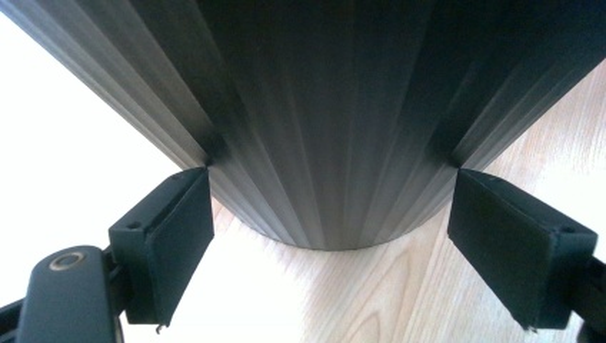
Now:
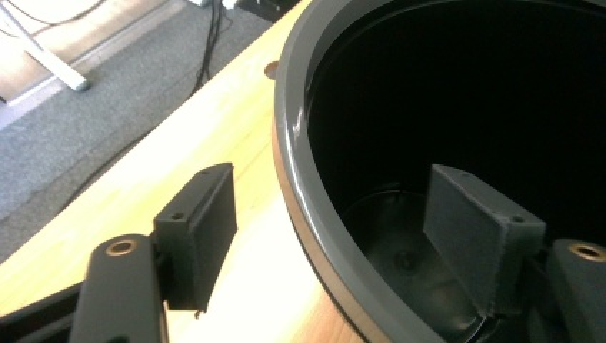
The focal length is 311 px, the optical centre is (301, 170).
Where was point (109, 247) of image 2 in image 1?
on the gripper
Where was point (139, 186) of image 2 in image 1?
out of view
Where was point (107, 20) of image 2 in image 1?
out of view
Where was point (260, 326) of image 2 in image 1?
[98, 214]
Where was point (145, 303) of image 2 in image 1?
on the gripper
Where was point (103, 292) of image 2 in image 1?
on the gripper
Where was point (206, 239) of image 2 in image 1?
on the gripper
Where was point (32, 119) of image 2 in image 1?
out of view
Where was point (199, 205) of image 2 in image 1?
on the gripper
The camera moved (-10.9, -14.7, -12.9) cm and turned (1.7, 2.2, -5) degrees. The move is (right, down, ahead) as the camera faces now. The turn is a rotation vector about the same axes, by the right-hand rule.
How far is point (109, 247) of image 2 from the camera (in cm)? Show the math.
Same point in image 1: it moves with the camera, so can't triangulate
Estimated depth ≈ 6.6 cm
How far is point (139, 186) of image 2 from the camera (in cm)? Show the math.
Same point in image 1: out of view, so can't triangulate
Estimated depth ≈ 43.2 cm
